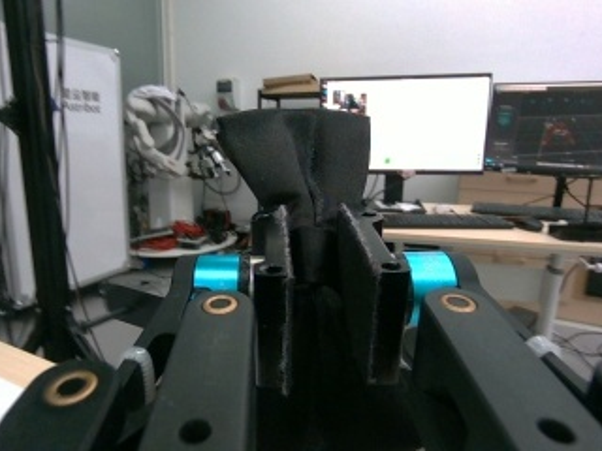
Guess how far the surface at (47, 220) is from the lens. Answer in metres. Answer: 1.224 m or so.
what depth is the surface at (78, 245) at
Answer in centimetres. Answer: Approximately 207.6 cm.
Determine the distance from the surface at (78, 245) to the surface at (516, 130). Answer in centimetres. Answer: Just about 208.0 cm.
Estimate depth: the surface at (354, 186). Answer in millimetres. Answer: 125 mm, roughly.
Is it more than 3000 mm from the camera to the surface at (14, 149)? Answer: no
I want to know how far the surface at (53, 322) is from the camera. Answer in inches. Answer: Somewhere near 51.1 in.
